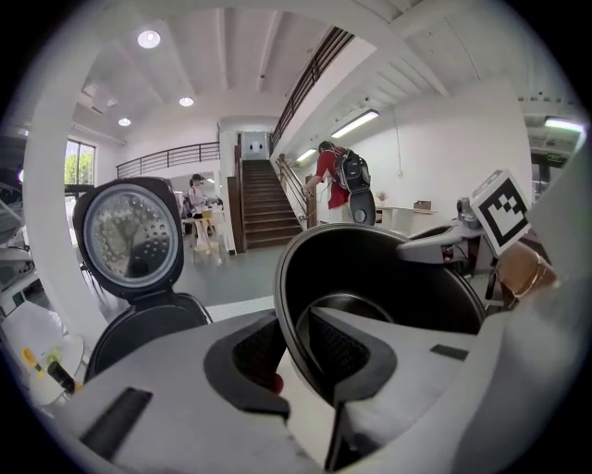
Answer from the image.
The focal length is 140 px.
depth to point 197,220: 1.62 m.
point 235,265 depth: 2.00 m.
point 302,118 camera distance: 2.29 m.
